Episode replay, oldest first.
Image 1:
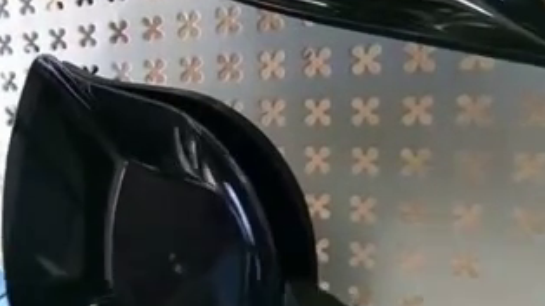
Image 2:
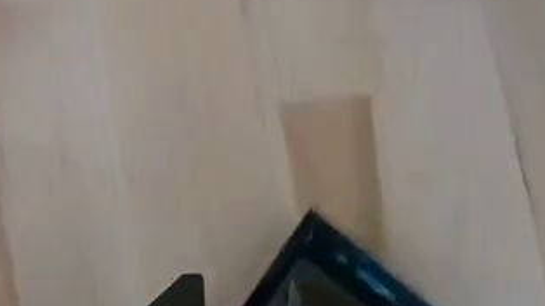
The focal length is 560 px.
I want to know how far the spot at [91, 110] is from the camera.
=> about 0.157 m
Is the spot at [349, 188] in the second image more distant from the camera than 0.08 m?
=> yes
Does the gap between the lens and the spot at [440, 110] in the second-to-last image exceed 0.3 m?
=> no
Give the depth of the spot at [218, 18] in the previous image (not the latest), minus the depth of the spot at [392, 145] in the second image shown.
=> -0.044 m
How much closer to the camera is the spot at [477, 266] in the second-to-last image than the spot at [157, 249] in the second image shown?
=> 0.029 m
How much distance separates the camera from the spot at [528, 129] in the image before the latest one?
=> about 0.118 m
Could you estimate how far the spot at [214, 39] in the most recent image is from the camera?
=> about 0.174 m
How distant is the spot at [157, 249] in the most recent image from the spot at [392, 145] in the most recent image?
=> about 0.083 m
